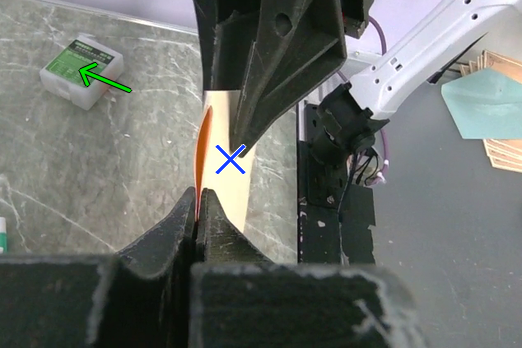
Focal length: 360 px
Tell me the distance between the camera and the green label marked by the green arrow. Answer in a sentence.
The estimated depth of the green label marked by the green arrow from the camera is 0.559 m.
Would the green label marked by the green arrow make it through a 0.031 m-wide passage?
No
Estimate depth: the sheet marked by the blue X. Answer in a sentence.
The camera sees the sheet marked by the blue X at a depth of 0.190 m.
